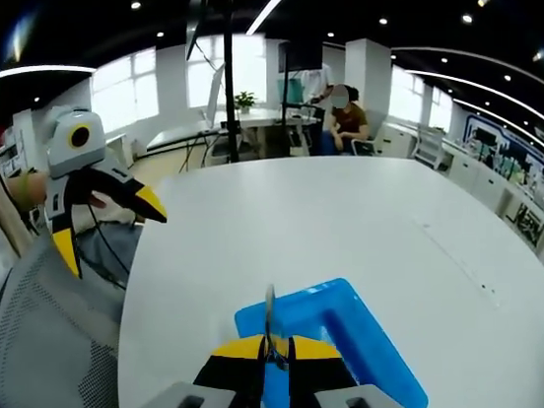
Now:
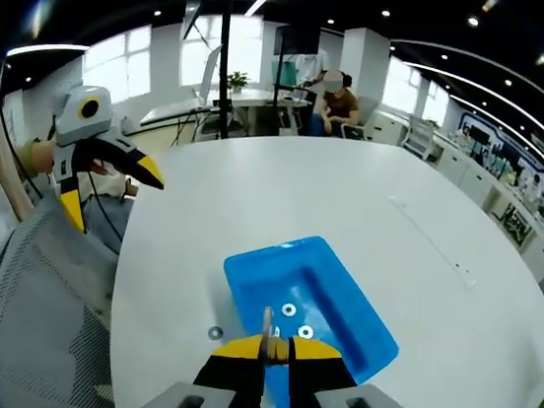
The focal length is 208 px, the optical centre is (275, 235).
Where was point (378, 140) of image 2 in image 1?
[389, 153]
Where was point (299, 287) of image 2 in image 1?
[320, 332]
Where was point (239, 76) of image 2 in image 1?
[246, 96]
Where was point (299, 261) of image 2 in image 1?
[320, 306]
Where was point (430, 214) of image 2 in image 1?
[451, 232]
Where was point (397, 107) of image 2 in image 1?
[404, 118]
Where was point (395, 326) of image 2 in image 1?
[422, 365]
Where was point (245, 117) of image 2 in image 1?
[255, 138]
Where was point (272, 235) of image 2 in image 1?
[289, 272]
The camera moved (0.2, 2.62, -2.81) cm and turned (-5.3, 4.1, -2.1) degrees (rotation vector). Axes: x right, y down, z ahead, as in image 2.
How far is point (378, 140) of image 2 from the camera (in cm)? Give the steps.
In image 1: (389, 153)
Lens distortion: too large to triangulate
Estimated depth ≈ 272.0 cm
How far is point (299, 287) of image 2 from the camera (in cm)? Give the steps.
In image 1: (320, 332)
Lens distortion: too large to triangulate
Estimated depth ≈ 25.2 cm
